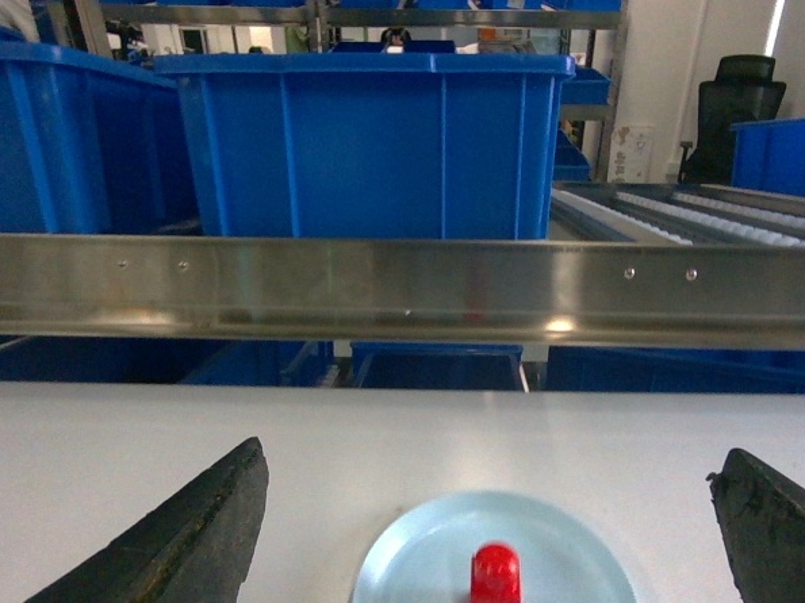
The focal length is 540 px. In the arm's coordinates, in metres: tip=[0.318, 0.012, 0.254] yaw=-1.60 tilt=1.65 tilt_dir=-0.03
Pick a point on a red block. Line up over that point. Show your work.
Red block: pixel (494, 594)
Going straight down, the gripper lands: below the picture
Error right in the picture ≈ 0.023 m
Error up in the picture ≈ 0.142 m
Picture right, in the arm's axes = (cos(yaw), sin(yaw)) = (cos(-1.60), sin(-1.60)) = (-0.029, -1.000)
Picture up, in the arm's axes = (-sin(yaw), cos(yaw)) = (1.000, -0.029)
Move = error right × picture right + error up × picture up = 0.023 × (-0.029, -1.000) + 0.142 × (1.000, -0.029) = (0.141, -0.027) m
Goal = tip + move = (0.318, 0.012) + (0.141, -0.027) = (0.459, -0.015) m
Length of the move = √(0.141² + (-0.027)²) = 0.144 m
Lined up to begin with (within 0.02 m)? 0.144 ≥ 0.02, so no
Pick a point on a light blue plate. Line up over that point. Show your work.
Light blue plate: pixel (410, 600)
Going straight down, the gripper lands: below the picture
Error right in the picture ≈ -0.029 m
Error up in the picture ≈ 0.160 m
Picture right, in the arm's axes = (cos(yaw), sin(yaw)) = (cos(-1.60), sin(-1.60)) = (-0.029, -1.000)
Picture up, in the arm's axes = (-sin(yaw), cos(yaw)) = (1.000, -0.029)
Move = error right × picture right + error up × picture up = -0.029 × (-0.029, -1.000) + 0.160 × (1.000, -0.029) = (0.161, 0.024) m
Goal = tip + move = (0.318, 0.012) + (0.161, 0.024) = (0.479, 0.036) m
Length of the move = √(0.161² + 0.024²) = 0.163 m
Lined up to begin with (within 0.02 m)? 0.163 ≥ 0.02, so no
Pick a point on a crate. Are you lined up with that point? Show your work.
Crate: pixel (347, 145)
Going straight down, the gripper lands: below the picture
Error right in the picture ≈ -0.095 m
Error up in the picture ≈ 0.394 m
Picture right, in the arm's axes = (cos(yaw), sin(yaw)) = (cos(-1.60), sin(-1.60)) = (-0.029, -1.000)
Picture up, in the arm's axes = (-sin(yaw), cos(yaw)) = (1.000, -0.029)
Move = error right × picture right + error up × picture up = -0.095 × (-0.029, -1.000) + 0.394 × (1.000, -0.029) = (0.397, 0.084) m
Goal = tip + move = (0.318, 0.012) + (0.397, 0.084) = (0.715, 0.096) m
Length of the move = √(0.397² + 0.084²) = 0.406 m
Lined up (within 0.02 m)? 0.406 ≥ 0.02, so no
